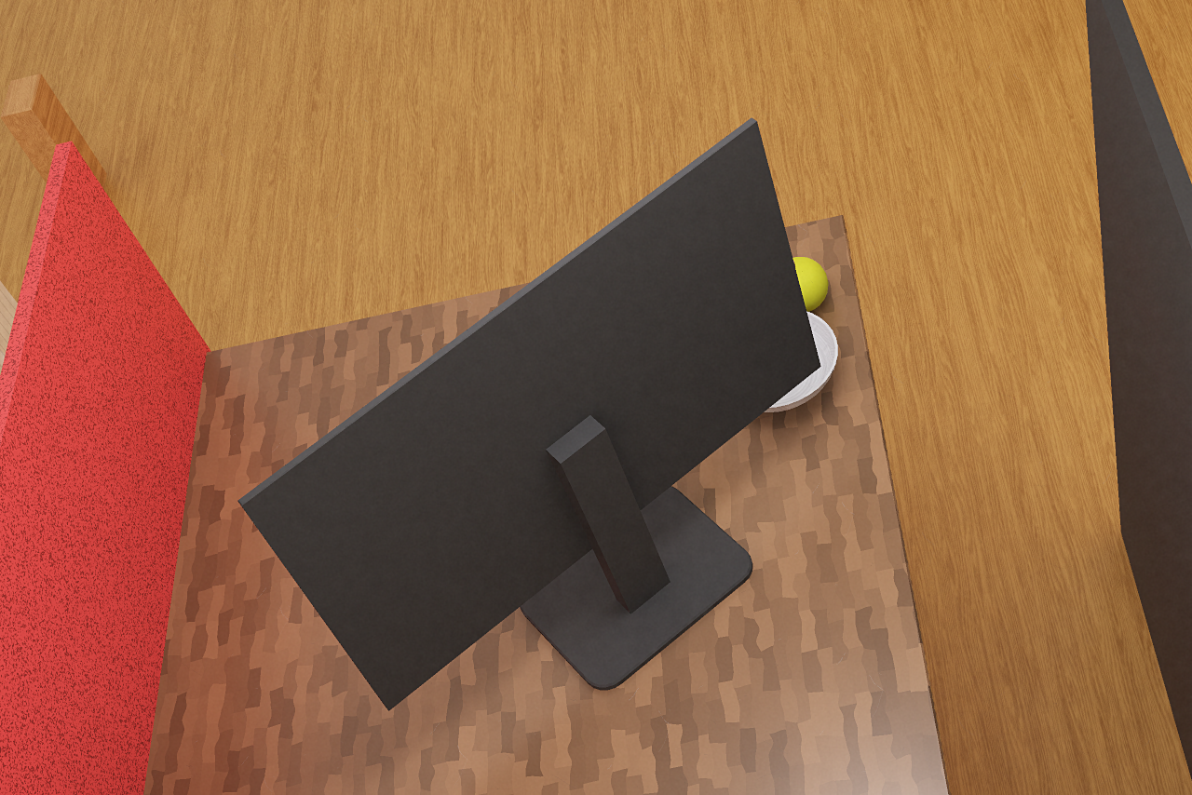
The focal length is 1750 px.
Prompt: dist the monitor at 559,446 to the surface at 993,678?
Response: 3.9 feet

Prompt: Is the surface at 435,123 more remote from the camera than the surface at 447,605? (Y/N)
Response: Y

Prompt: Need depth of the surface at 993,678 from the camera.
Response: 8.6 feet

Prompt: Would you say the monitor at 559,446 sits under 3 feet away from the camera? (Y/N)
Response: N

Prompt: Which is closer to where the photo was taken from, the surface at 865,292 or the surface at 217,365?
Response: The surface at 217,365

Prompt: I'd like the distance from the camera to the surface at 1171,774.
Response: 8.0 feet

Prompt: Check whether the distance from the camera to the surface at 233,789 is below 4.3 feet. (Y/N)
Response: N

